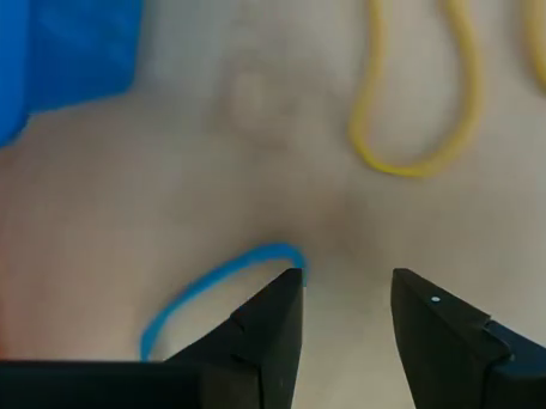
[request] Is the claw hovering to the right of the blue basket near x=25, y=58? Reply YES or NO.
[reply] YES
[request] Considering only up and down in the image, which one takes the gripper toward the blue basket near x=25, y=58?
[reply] up
